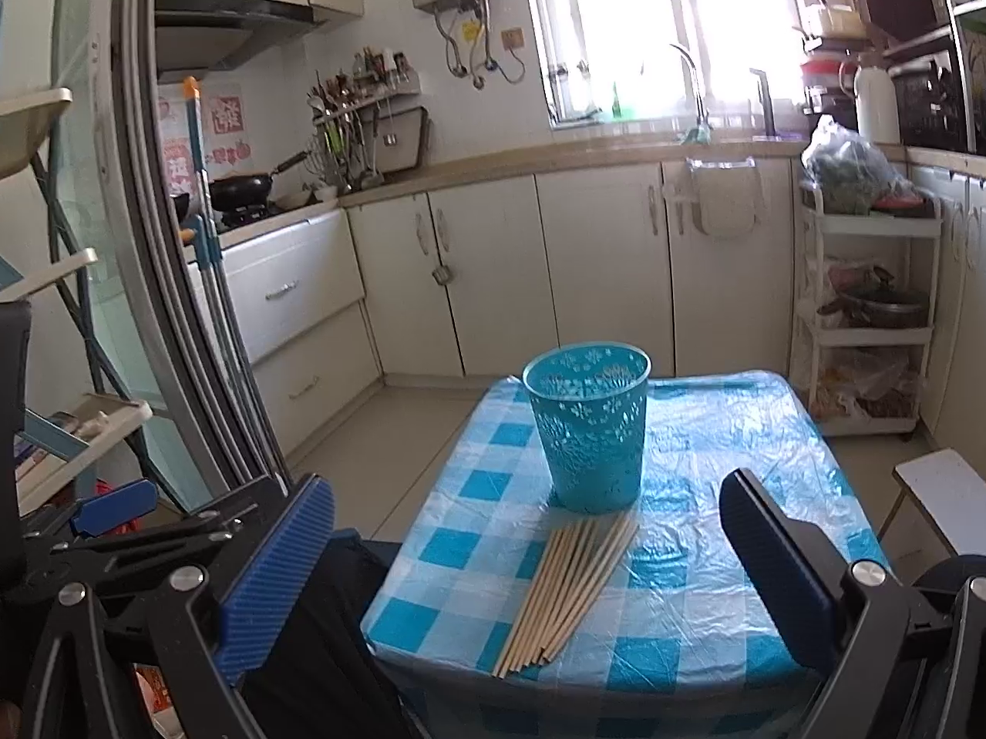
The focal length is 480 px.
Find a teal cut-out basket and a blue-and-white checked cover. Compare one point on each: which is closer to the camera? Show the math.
Teal cut-out basket: at (593, 453), depth ≈ 46.1 cm
Blue-and-white checked cover: at (674, 672), depth ≈ 29.7 cm
Comparison: 29.7 < 46.1
Closer: blue-and-white checked cover
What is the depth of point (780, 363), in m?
1.307
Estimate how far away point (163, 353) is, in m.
0.426
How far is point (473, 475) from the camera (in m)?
0.598
